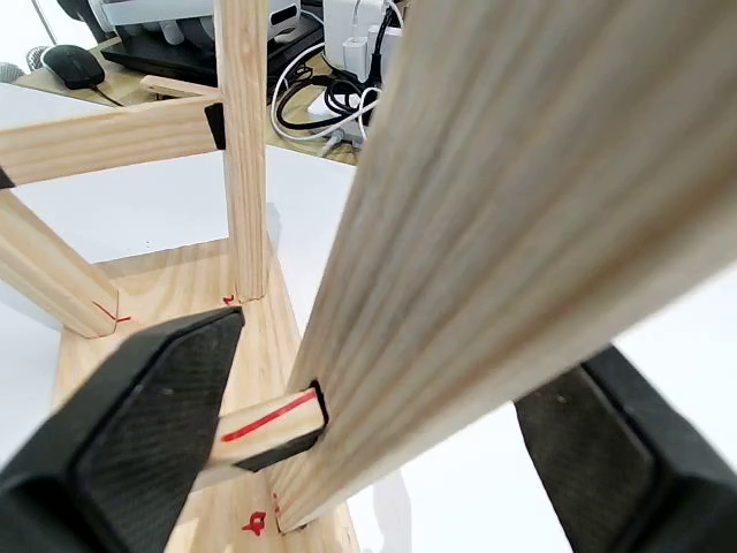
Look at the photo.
What's the crossbar at (259,432)'s width?
=> 0.6 in
What distance separates the crossbar at (259,432) from the camera?
1) 3.3 in
2) 7.0 in
=> 1) 3.3 in
